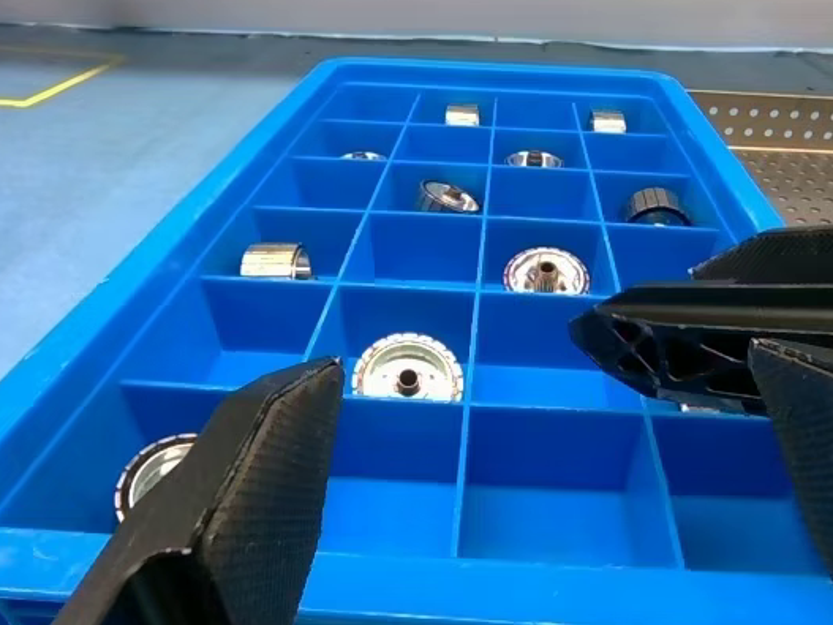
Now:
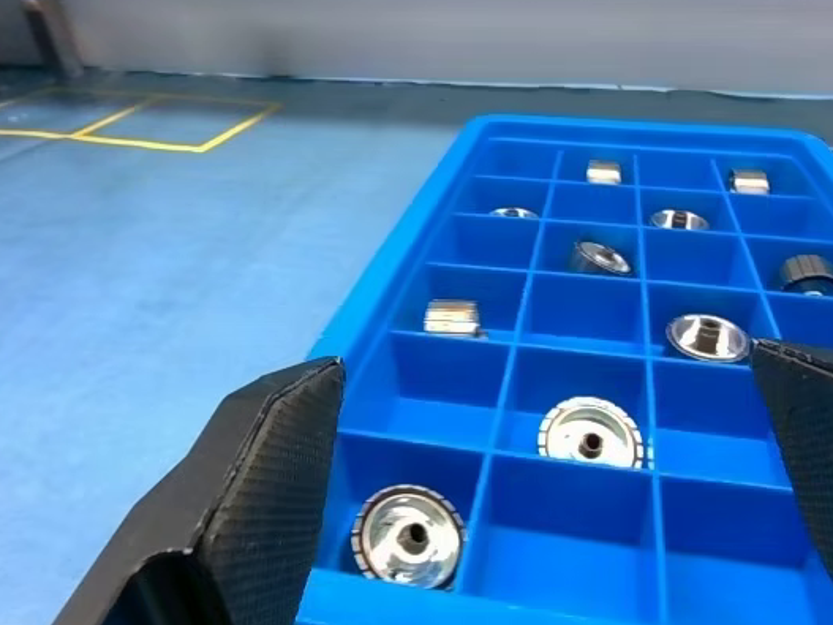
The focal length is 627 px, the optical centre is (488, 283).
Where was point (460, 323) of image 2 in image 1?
[279, 265]
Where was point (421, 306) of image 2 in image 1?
[239, 250]
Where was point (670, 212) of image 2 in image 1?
[526, 153]
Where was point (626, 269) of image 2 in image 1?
[475, 208]
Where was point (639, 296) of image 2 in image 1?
[479, 232]
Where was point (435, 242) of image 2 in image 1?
[265, 186]
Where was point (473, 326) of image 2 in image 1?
[293, 268]
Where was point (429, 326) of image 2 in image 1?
[244, 270]
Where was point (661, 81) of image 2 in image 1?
[536, 32]
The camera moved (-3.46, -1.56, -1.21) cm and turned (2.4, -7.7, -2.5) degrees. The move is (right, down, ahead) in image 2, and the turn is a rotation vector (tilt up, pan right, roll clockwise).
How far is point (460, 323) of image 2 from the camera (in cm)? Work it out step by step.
Same point in image 1: (279, 265)
Lens distortion: small
Without the rotation = (279, 265) rotated by (-2.4, 7.7, 2.5) degrees = (370, 284)
Shift in x = 370 - 460 = -90 px
Pixels from centre = 370 - 488 = -118 px
Depth = (focal length * move right - pixels from centre * move ahead) / shift = (627 * (-3.46) - (-118) * (-1.21)) / (-90) = (-2169.42 - 142.78) / (-90) = -2312.2 / (-90) = 25.7 cm
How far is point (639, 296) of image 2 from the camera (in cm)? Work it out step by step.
Same point in image 1: (479, 232)
Lens distortion: small
Without the rotation = (479, 232) rotated by (-2.4, 7.7, 2.5) degrees = (565, 260)
Shift in x = 565 - 639 = -74 px
Pixels from centre = 565 - 488 = 77 px
Depth = (focal length * move right - pixels from centre * move ahead) / shift = (627 * (-3.46) - 77 * (-1.21)) / (-74) = (-2169.42 - (-93.17)) / (-74) = -2076.25 / (-74) = 28.1 cm
